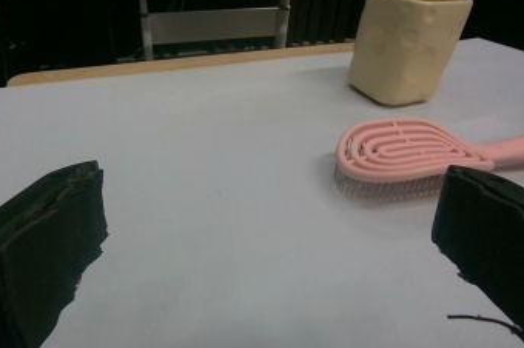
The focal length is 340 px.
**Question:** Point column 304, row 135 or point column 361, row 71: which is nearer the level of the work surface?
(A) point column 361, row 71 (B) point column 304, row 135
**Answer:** B

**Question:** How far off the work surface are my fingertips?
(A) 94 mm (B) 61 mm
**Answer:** A

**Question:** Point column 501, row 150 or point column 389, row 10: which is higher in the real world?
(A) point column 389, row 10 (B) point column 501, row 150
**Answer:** A

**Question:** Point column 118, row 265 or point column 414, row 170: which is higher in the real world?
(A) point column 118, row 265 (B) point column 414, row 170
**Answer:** B

